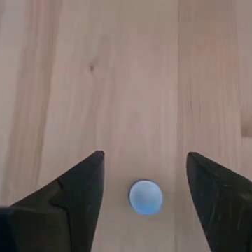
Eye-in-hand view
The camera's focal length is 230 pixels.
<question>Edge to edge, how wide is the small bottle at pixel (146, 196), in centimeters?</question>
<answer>2.2</answer>
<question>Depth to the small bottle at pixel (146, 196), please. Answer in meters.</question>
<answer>0.144</answer>
